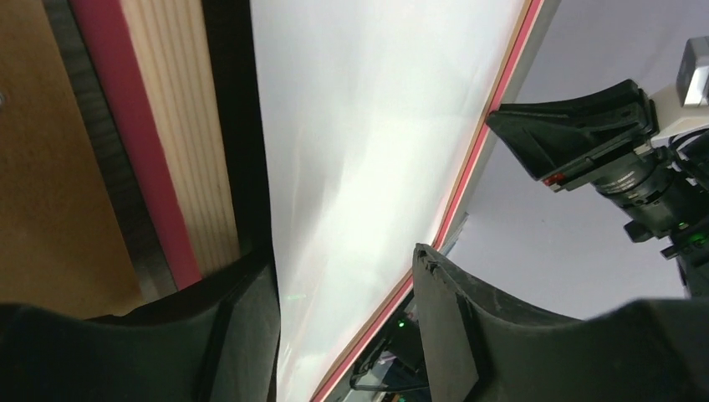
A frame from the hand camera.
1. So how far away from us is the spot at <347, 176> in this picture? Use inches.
7.1 inches
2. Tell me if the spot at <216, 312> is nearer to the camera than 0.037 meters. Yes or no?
no
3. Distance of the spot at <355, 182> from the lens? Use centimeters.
19.3 centimeters
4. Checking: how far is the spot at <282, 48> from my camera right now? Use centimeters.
10.6 centimeters
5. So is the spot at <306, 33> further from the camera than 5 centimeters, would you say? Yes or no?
yes
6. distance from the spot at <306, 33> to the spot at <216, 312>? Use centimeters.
8.5 centimeters
